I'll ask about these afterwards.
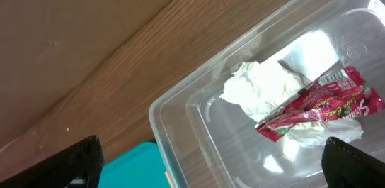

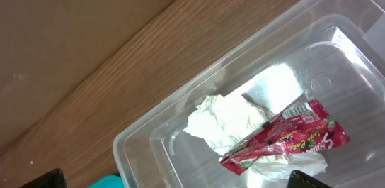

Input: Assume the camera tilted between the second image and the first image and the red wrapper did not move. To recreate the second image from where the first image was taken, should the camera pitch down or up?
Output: up
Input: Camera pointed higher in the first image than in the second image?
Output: no
